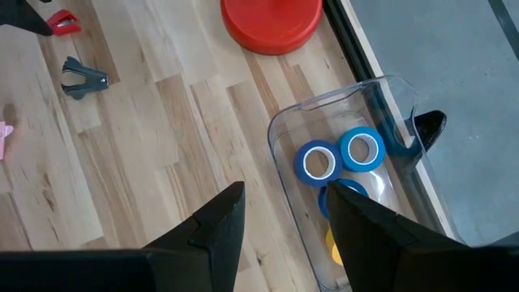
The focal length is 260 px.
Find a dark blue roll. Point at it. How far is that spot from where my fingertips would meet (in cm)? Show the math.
Where the fingertips would meet: at (289, 190), depth ≈ 10.9 cm
Dark blue roll: at (321, 146), depth ≈ 34.7 cm
Ahead = object depth - fingertip depth = 34.7 - 10.9 = 23.8 cm
Right of the fingertips ≈ 6.5 cm
Down from the fingertips ≈ -1.8 cm
Straight-line distance = √(ahead² + right² + down²) = √(23.8² + 6.5² + (-1.8)²) = 24.7 cm
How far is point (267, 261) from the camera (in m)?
0.356
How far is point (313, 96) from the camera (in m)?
0.384
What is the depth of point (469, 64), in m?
1.324
